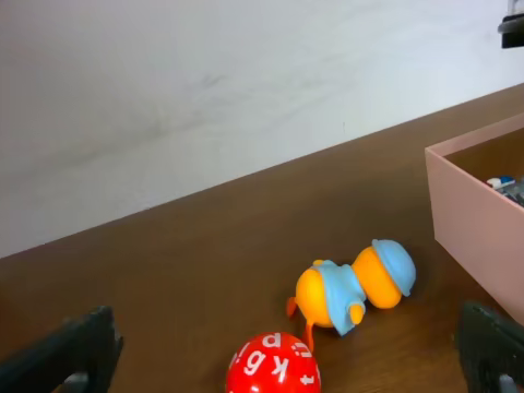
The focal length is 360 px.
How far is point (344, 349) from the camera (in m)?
0.280
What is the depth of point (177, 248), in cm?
49.0
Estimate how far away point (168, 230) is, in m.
0.543
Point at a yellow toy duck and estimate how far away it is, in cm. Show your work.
Location: (336, 287)
Opposite edges: (302, 313), (407, 253)
Apparent size = √((407 - 302)² + (313 - 253)²) = 121 px
Actual size ≈ 10.0 cm
Depth = focal length × actual size / apparent size = 360 × 10.0 / 121 = 29.8 cm
